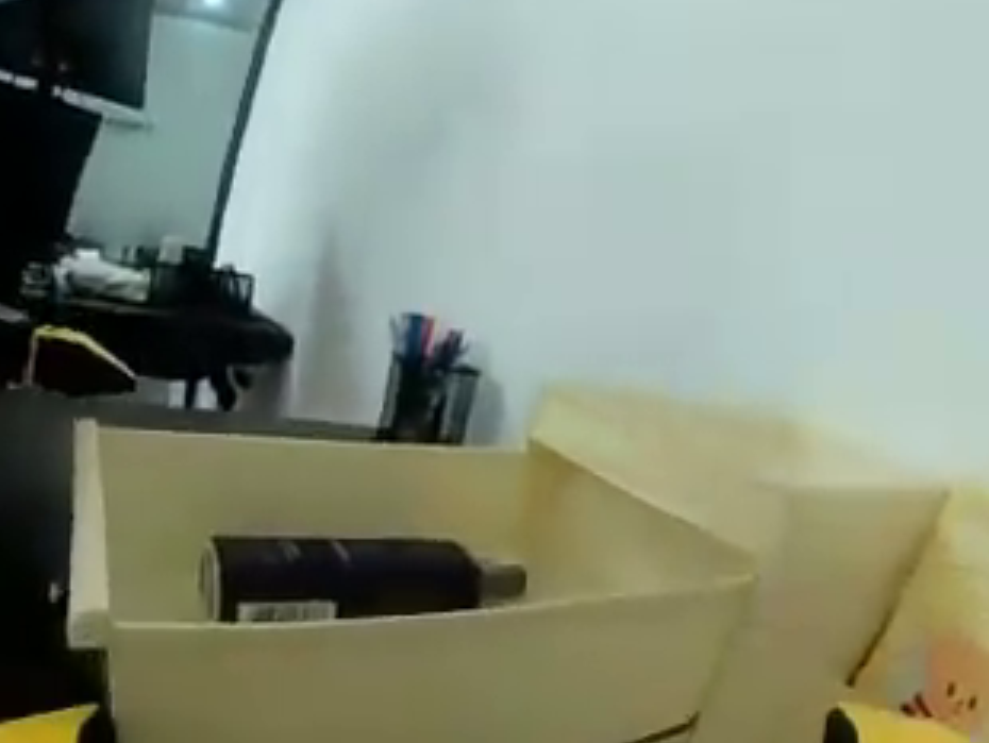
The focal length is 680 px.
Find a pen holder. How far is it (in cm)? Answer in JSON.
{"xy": [432, 397], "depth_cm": 66.9}
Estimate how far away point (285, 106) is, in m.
1.734
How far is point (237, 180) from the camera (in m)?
2.194
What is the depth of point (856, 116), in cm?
36.6
